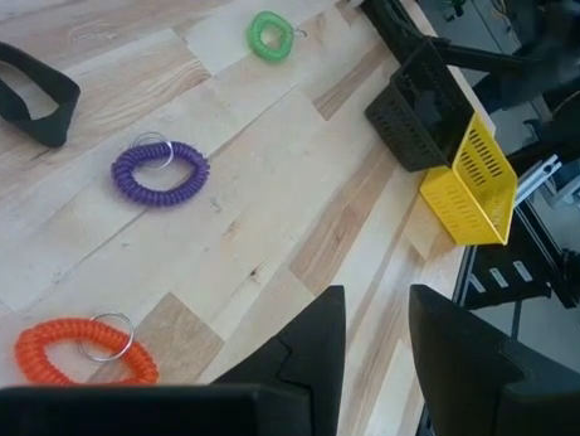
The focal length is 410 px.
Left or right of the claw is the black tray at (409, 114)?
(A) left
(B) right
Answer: (B) right
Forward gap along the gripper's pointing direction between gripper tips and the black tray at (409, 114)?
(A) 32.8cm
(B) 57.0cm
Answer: (A) 32.8cm
